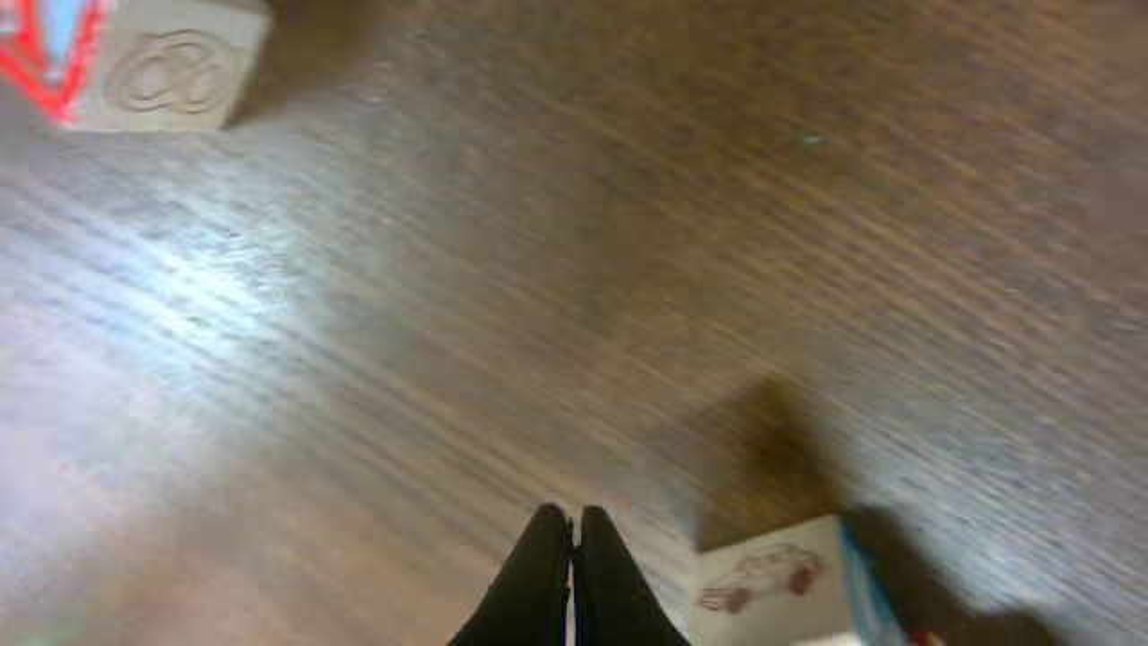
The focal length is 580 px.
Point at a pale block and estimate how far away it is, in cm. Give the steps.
Location: (176, 51)
Edges: (94, 65), (253, 65)
Size in pixels = 253 − 94 = 159 px
Actual size ≈ 2.9 cm
Depth = focal length × actual size / size in pixels = 580 × 2.9 / 159 = 10.6 cm
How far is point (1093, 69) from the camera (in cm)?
8.0
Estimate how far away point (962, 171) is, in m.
0.088
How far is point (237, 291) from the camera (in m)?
0.136
